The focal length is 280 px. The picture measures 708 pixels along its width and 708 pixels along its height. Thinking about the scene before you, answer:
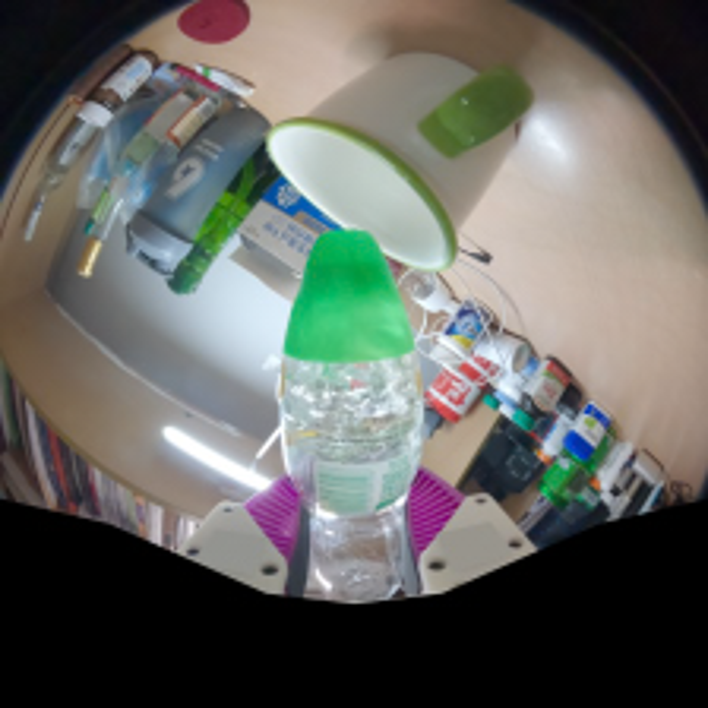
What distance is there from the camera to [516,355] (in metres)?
0.373

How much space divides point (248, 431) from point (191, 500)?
380 mm

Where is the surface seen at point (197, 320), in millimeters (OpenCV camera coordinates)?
(-340, -69, 530)

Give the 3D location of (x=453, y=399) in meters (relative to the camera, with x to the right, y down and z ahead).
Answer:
(0.197, 0.094, 0.521)

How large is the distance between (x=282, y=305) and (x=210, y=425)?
0.295 m

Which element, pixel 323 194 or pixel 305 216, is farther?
pixel 305 216

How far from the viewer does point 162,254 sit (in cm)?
23.9

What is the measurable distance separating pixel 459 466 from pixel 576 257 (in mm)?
486

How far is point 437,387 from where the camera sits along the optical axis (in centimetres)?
54.5

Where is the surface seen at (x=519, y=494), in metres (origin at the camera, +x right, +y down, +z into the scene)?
(0.506, 0.434, 0.647)

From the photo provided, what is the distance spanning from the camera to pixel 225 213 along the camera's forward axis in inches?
12.38

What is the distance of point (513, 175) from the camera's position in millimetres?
124

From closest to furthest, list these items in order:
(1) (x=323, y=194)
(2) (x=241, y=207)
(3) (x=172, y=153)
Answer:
(1) (x=323, y=194), (3) (x=172, y=153), (2) (x=241, y=207)

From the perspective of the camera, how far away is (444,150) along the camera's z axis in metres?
0.065

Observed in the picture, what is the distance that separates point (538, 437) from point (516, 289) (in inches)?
13.81

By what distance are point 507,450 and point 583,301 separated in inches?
20.80

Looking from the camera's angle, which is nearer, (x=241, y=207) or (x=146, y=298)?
(x=241, y=207)

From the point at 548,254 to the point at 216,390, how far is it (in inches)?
26.05

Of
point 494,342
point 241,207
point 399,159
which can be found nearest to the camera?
point 399,159

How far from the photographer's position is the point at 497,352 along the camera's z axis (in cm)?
39.5

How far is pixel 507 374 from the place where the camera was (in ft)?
1.368

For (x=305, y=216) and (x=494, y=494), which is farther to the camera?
(x=494, y=494)

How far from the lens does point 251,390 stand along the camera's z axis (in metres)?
0.618
